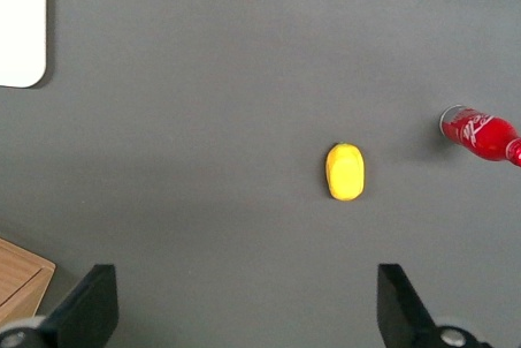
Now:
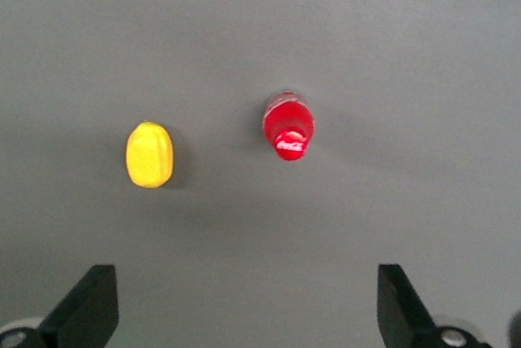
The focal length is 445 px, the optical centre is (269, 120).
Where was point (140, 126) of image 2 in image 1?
[337, 147]
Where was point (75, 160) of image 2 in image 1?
[274, 181]
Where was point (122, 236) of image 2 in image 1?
[315, 245]
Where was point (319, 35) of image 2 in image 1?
[485, 57]
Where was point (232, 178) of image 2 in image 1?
[412, 186]
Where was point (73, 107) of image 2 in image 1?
[272, 136]
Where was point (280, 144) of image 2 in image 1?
[520, 156]
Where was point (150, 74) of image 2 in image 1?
[340, 102]
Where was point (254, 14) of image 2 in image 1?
[430, 44]
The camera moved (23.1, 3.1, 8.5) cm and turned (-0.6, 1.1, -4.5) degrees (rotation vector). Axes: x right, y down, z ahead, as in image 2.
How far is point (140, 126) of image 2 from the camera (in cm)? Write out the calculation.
Match in image 1: (337, 147)
Lens distortion: small
Without the rotation = (337, 147) rotated by (0.6, -1.1, 4.5) degrees = (326, 147)
Parallax in x = 326 − 140 = 186 px
Pixels from centre = 326 − 269 = 57 px
Depth = (focal length × move right − pixels from centre × move ahead) / parallax = (445 × 23.1 − 57 × 8.5) / 186 = (10279.5 − 484.5) / 186 = 9795 / 186 = 52.7 cm
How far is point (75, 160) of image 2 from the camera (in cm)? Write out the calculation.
Match in image 1: (274, 181)
Lens distortion: small
Without the rotation = (274, 181) rotated by (0.6, -1.1, 4.5) degrees = (261, 176)
Parallax in x = 261 − 75 = 186 px
Pixels from centre = 261 − 269 = -8 px
Depth = (focal length × move right − pixels from centre × move ahead) / parallax = (445 × 23.1 − (-8) × 8.5) / 186 = (10279.5 − (-68)) / 186 = 10347.5 / 186 = 55.6 cm
